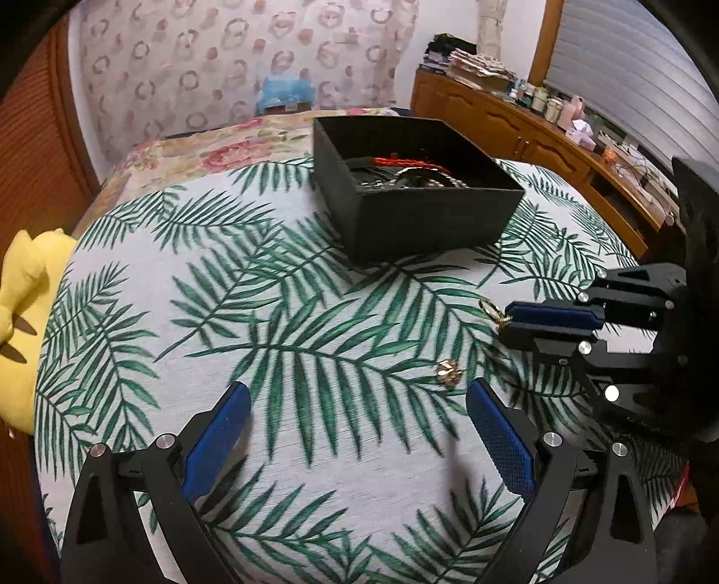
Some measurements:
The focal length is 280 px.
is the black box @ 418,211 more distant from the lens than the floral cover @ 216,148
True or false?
false
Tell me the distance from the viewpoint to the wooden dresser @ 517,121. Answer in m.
about 1.015 m
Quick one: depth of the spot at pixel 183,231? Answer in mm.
about 183 mm
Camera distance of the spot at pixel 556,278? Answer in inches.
about 7.7 in
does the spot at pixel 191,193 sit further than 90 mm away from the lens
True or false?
true
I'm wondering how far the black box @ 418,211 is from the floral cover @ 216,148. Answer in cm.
about 108.3 cm
